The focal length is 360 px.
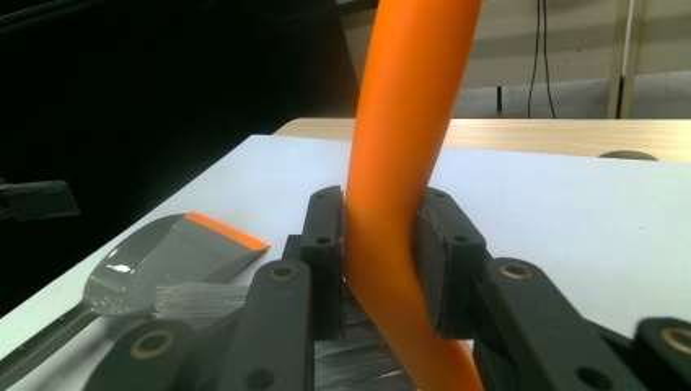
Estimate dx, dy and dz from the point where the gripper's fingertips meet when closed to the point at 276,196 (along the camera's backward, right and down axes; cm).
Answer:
(-33.5, -9.5, -0.4)

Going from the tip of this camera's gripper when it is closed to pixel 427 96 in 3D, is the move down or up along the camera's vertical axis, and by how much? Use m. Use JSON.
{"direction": "up", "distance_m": 0.027}

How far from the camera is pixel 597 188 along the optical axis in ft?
0.93

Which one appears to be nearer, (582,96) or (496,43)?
(496,43)

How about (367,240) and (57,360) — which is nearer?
(367,240)

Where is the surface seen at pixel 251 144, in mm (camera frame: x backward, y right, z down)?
(-620, -163, -88)

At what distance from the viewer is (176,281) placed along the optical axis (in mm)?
370

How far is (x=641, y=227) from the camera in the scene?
0.801 feet

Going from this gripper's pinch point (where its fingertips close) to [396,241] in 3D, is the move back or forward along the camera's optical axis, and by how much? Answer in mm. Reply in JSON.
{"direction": "back", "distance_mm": 25}

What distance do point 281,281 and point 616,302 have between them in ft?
0.76

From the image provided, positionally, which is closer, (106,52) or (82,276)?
(82,276)

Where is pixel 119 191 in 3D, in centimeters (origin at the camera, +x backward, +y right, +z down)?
(-83.7, -53.6, -0.8)

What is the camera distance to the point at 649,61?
1097mm

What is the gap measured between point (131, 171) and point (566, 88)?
1652mm

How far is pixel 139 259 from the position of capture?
422 millimetres

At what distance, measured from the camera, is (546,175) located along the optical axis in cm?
31.5

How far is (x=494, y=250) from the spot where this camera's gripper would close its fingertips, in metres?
0.19

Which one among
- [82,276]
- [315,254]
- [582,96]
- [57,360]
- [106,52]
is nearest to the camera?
[315,254]

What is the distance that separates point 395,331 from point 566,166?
29.8 centimetres

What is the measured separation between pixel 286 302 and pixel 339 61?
1366mm

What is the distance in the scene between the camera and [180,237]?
17.22 inches

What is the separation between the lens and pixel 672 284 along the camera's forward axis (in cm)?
20.9

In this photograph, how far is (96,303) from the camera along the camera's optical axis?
0.34m

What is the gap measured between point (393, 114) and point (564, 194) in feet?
0.90

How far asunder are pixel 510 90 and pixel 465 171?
1600 mm

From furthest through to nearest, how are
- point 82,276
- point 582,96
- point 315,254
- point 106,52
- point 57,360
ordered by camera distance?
point 582,96, point 106,52, point 82,276, point 57,360, point 315,254

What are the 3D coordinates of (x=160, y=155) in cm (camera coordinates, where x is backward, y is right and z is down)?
(-90.5, -47.3, -10.0)
